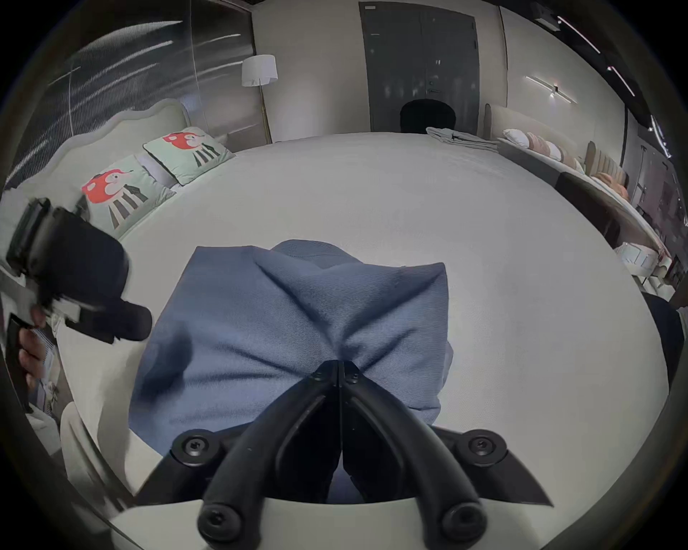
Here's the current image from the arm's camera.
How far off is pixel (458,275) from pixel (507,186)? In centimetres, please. 38.7
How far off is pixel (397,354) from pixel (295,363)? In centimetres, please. 5.4
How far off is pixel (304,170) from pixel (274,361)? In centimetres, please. 46.8
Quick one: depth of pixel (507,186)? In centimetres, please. 34.6
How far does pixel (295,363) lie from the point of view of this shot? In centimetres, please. 10.0
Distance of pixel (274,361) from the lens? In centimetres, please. 10.1
